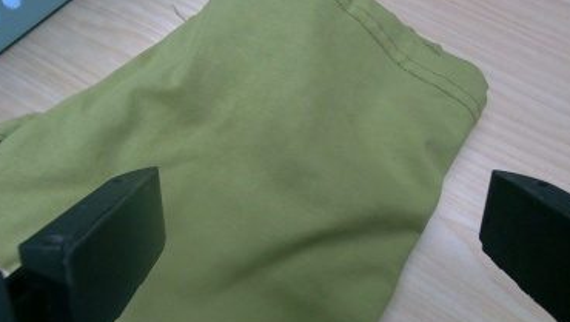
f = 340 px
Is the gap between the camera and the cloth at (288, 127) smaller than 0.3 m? yes
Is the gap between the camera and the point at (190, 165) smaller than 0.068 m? no
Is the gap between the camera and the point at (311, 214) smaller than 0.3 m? yes
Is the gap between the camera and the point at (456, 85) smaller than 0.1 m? no
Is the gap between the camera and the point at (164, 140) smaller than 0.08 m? no
